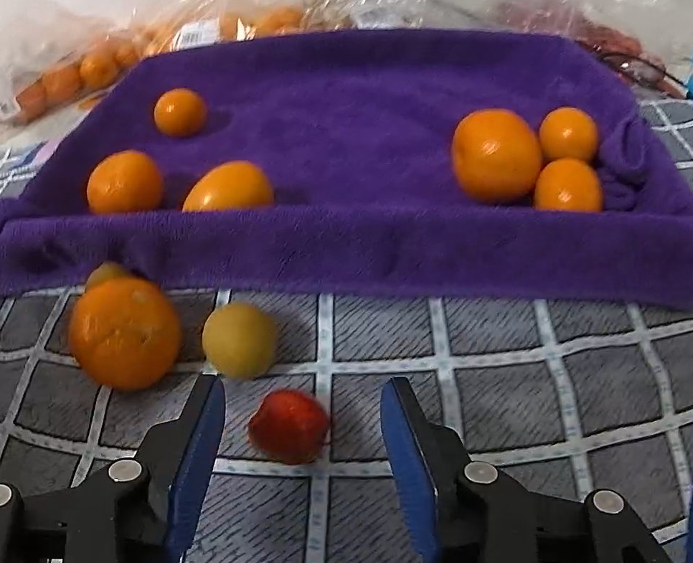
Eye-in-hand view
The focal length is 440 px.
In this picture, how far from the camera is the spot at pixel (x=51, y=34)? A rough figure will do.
28 centimetres.

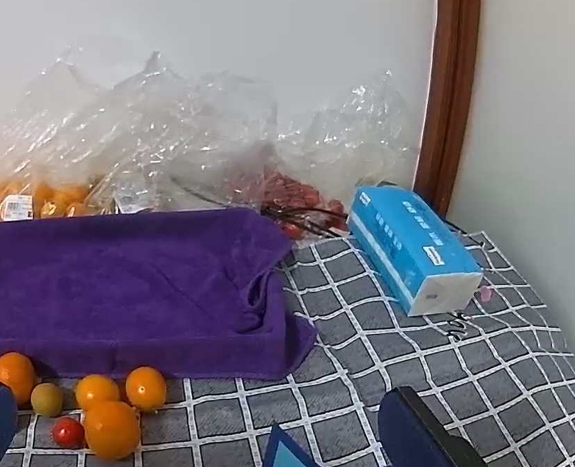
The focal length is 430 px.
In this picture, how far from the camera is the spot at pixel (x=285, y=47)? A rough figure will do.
58 centimetres.

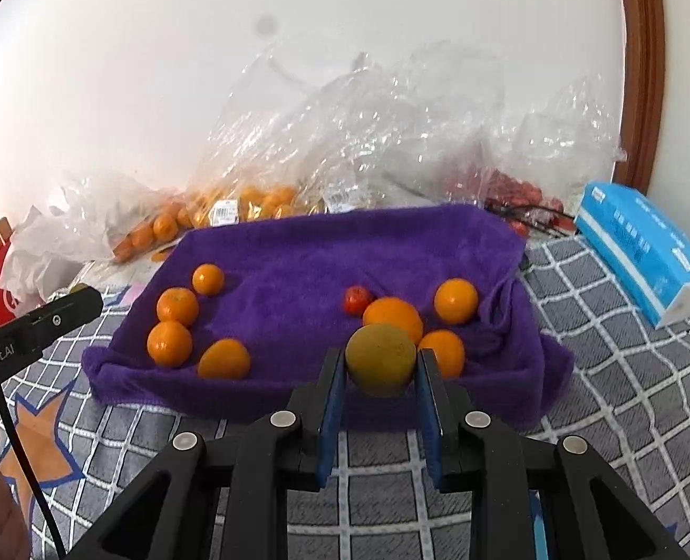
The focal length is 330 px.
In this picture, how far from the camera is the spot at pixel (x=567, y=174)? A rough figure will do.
33 centimetres.

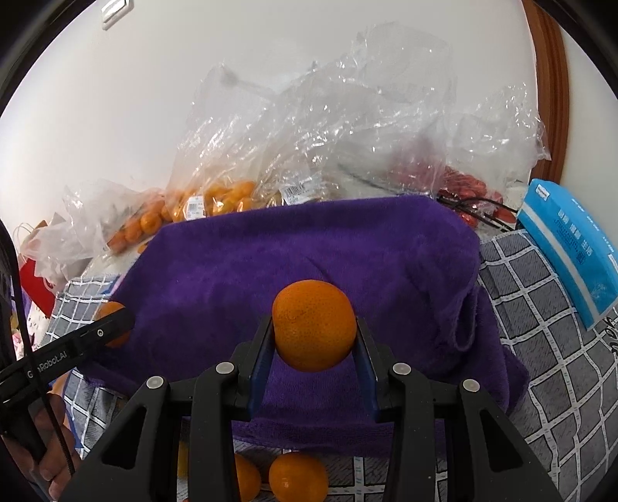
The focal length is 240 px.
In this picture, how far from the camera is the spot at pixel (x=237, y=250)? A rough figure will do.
25 centimetres.

